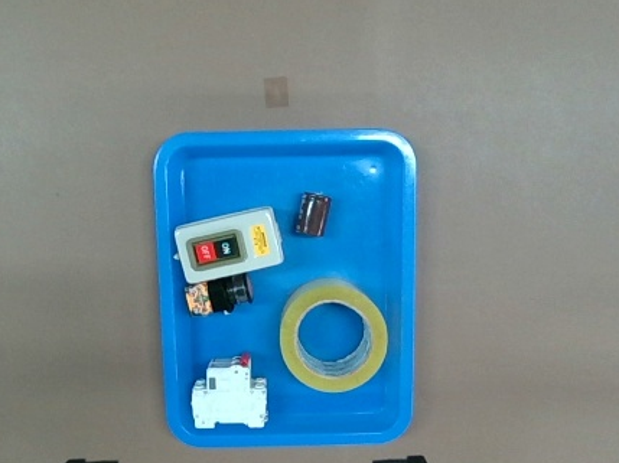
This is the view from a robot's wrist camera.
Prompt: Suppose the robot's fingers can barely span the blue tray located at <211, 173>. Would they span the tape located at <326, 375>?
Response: yes

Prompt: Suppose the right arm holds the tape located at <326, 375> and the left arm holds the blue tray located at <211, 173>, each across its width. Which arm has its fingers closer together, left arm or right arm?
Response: right arm

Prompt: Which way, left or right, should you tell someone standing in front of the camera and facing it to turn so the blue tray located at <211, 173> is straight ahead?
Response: right

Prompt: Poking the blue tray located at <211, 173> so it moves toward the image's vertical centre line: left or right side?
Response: left

